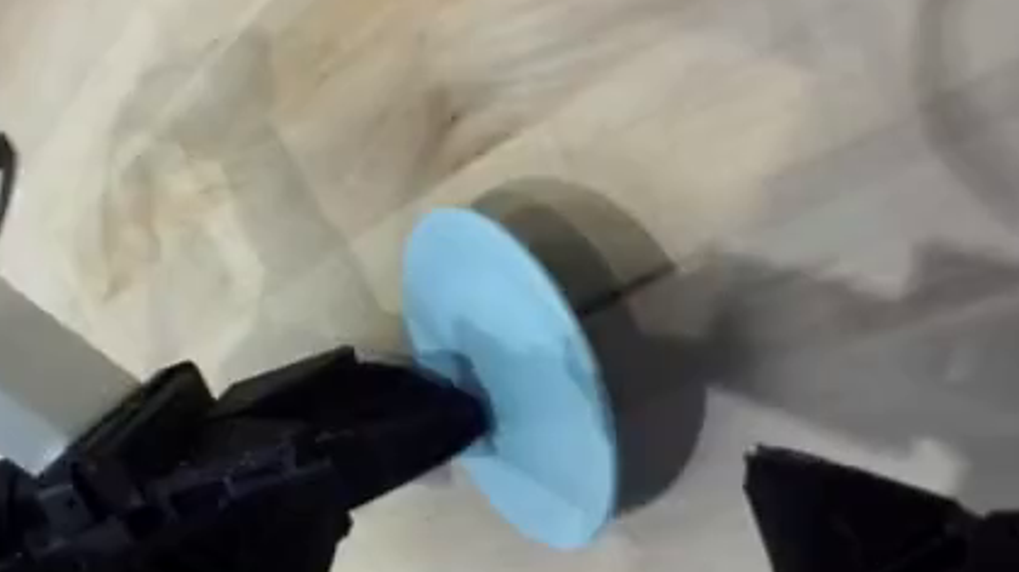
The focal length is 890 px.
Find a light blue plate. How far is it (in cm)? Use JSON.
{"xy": [493, 328], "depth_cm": 28.2}
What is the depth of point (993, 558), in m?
0.132
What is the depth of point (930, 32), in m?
0.195
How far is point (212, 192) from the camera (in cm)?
39.2
